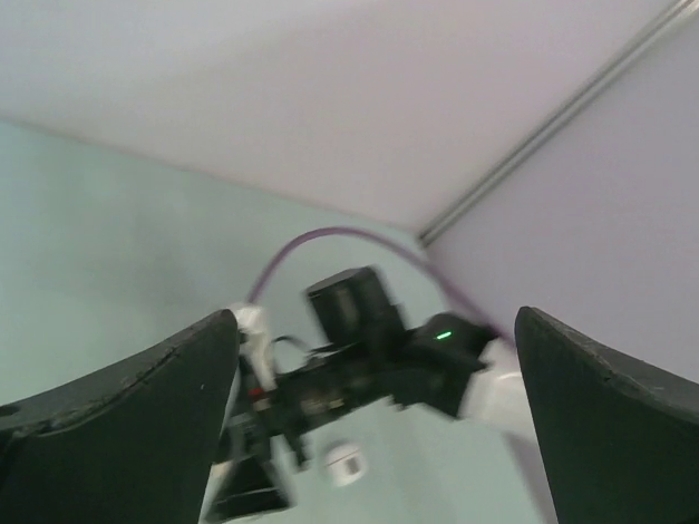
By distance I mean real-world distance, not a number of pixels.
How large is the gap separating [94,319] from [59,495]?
1.710ft

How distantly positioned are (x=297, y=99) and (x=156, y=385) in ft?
2.203

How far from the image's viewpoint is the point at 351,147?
32.32 inches

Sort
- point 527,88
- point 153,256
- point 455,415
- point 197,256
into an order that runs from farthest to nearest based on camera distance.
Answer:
1. point 527,88
2. point 197,256
3. point 153,256
4. point 455,415

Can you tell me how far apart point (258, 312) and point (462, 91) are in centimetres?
56.4

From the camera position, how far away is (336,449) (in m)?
0.601

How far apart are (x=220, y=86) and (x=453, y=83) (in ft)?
1.192

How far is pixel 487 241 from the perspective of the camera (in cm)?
98.7

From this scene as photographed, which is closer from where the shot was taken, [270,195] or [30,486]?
[30,486]

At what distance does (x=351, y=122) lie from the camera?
0.775 m

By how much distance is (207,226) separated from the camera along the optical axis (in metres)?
0.715

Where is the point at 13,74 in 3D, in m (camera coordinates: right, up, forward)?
(-0.388, 0.218, 0.577)

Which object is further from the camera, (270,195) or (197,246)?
(270,195)

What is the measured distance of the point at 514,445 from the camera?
0.855 metres

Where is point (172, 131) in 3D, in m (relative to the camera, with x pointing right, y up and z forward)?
(-0.251, 0.187, 0.697)

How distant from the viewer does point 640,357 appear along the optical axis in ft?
2.420

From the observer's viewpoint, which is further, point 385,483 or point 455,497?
point 455,497

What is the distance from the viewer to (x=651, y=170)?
0.768 m

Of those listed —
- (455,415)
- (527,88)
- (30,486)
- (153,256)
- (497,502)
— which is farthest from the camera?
(527,88)

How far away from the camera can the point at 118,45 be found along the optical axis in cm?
58.2

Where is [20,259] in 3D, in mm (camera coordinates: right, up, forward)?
(-345, 3, 524)

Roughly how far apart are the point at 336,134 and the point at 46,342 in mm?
498

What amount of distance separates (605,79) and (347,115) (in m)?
0.485
